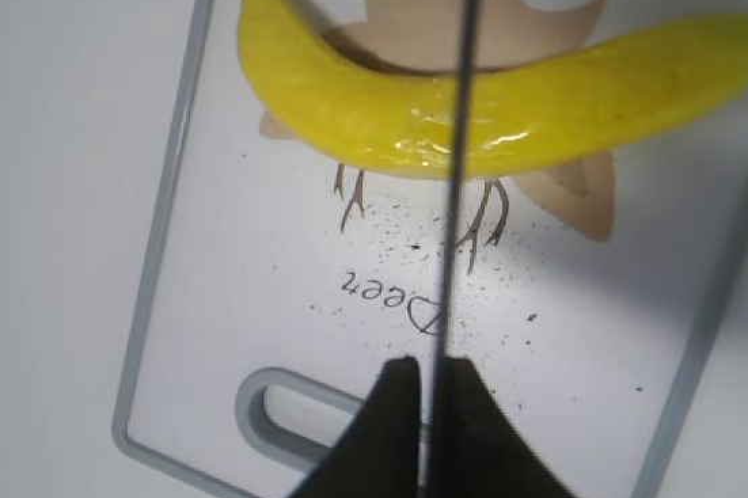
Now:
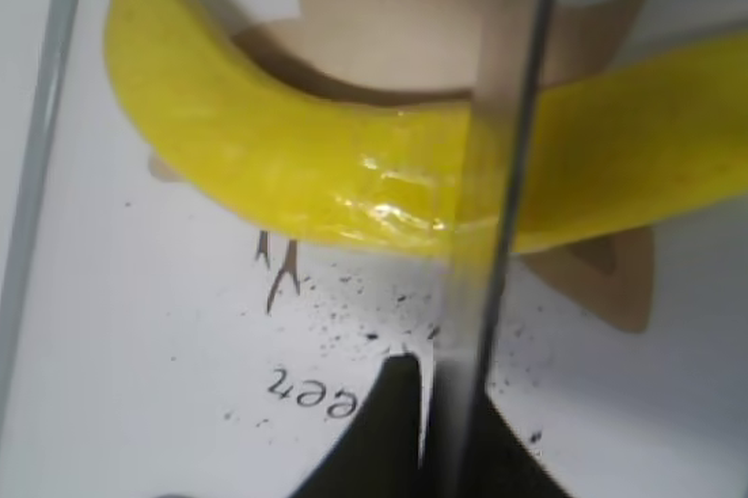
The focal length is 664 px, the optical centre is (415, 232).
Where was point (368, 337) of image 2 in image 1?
[412, 247]
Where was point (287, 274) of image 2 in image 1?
[355, 203]
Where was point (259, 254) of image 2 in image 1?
[336, 189]
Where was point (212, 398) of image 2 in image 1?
[300, 295]
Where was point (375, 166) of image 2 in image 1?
[418, 113]
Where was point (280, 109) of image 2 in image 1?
[356, 79]
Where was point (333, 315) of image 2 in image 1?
[388, 232]
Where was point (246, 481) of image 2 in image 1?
[324, 356]
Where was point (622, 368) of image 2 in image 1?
[593, 265]
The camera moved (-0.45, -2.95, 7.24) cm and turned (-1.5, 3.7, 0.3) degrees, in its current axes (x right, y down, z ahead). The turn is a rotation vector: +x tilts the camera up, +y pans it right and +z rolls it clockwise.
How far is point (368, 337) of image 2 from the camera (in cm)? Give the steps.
Same point in image 1: (412, 247)
Lens distortion: small
Without the rotation = (412, 247) rotated by (1.5, -3.7, -0.3) degrees = (369, 230)
Shift in y = 230 - 337 = -107 px
Pixels from centre = 230 - 232 = -2 px
Depth = (focal length * move down - pixels from centre * move ahead) / shift = (664 * (-2.95) - (-2) * 7.24) / (-107) = (-1958.8 - (-14.48)) / (-107) = -1944.32 / (-107) = 18.2 cm
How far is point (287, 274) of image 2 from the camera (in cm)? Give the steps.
Same point in image 1: (355, 203)
Lens distortion: small
Without the rotation = (355, 203) rotated by (1.5, -3.7, -0.3) degrees = (311, 186)
Shift in y = 186 - 274 = -88 px
Pixels from centre = 186 - 232 = -46 px
Depth = (focal length * move down - pixels from centre * move ahead) / shift = (664 * (-2.95) - (-46) * 7.24) / (-88) = (-1958.8 - (-333.04)) / (-88) = -1625.76 / (-88) = 18.5 cm
